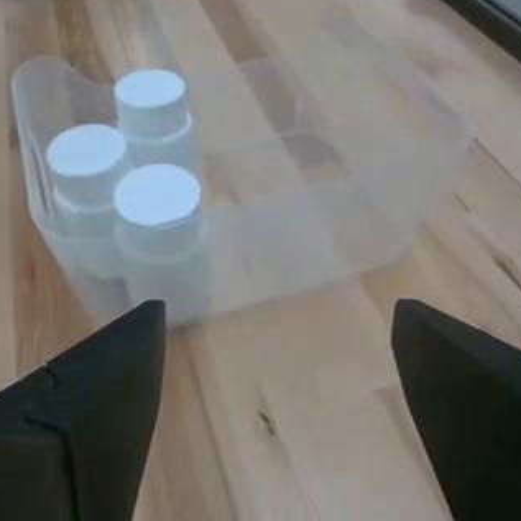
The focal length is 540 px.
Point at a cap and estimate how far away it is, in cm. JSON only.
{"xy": [150, 91], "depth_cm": 26.6}
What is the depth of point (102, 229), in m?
0.238
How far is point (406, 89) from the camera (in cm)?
40.6
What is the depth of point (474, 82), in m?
0.412
